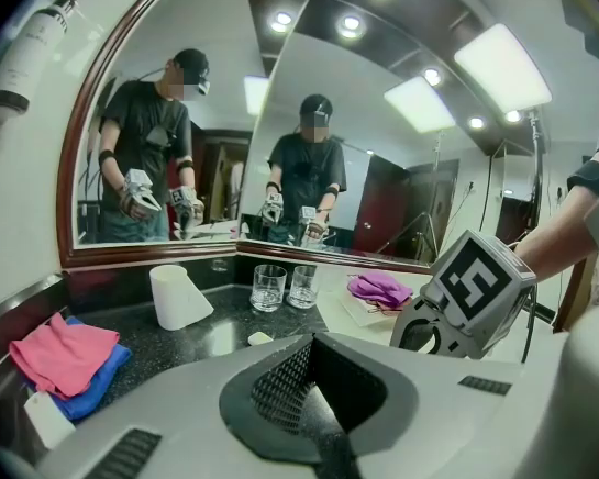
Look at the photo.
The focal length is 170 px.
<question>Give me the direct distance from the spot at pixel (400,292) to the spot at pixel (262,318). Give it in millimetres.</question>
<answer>~343 millimeters</answer>
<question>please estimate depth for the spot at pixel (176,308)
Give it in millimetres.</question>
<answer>242 millimeters, roughly.</answer>
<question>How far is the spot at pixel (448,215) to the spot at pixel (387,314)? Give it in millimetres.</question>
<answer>Straight line: 1680 millimeters.</answer>
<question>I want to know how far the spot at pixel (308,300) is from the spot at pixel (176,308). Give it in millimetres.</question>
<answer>I get 295 millimeters.</answer>
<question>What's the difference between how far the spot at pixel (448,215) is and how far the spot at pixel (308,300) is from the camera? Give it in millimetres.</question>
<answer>About 896 millimeters further away.</answer>
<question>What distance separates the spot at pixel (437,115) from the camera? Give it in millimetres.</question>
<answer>Estimated at 690 millimeters.</answer>
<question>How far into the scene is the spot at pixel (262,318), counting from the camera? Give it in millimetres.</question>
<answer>Roughly 341 millimeters from the viewpoint.</answer>
